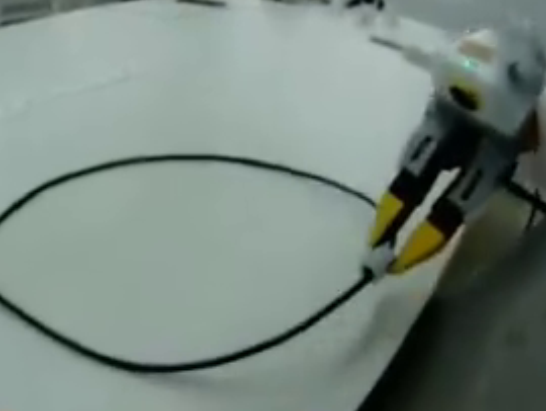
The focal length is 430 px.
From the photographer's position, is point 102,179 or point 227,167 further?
point 227,167

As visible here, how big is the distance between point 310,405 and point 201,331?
0.101m

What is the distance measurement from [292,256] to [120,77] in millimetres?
484

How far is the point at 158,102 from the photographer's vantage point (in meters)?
0.623

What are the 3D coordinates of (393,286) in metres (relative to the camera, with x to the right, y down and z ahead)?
(0.117, 0.073, 0.391)

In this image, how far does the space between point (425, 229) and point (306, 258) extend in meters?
0.129

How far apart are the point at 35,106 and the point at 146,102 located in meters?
0.173

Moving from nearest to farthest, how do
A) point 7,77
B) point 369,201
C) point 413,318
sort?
point 413,318
point 369,201
point 7,77

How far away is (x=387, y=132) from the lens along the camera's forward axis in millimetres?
668

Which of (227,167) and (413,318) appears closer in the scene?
(413,318)

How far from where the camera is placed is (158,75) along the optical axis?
714 millimetres

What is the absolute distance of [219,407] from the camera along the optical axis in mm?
262

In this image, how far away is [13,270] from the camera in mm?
313

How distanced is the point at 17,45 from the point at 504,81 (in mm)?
976

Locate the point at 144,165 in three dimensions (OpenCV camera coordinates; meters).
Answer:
(-0.147, -0.048, 0.475)

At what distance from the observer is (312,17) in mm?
1369

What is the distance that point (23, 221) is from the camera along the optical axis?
1.190ft

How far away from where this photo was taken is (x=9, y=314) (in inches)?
10.90

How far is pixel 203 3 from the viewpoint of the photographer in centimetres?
133.5

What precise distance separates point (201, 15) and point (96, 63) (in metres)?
0.535

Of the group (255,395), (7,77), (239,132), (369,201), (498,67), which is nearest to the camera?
(498,67)

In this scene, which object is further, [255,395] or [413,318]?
[413,318]

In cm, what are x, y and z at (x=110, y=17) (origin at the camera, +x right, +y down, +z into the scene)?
(-42.6, -54.1, 106.0)
